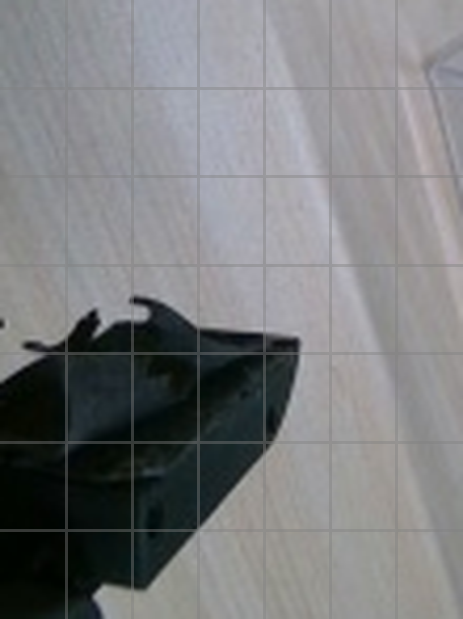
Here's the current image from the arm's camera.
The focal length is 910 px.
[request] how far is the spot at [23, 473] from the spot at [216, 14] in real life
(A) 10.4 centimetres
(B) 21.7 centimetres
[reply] A
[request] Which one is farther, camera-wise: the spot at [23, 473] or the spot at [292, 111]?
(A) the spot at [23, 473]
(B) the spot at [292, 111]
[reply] B
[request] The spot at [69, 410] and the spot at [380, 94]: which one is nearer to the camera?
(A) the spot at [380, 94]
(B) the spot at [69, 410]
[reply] B
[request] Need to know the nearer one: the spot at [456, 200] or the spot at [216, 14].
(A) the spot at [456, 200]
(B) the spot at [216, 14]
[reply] B
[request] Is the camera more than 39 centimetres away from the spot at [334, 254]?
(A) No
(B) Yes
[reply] A
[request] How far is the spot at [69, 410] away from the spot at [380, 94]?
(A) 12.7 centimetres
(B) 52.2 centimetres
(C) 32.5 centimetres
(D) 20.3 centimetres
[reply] A
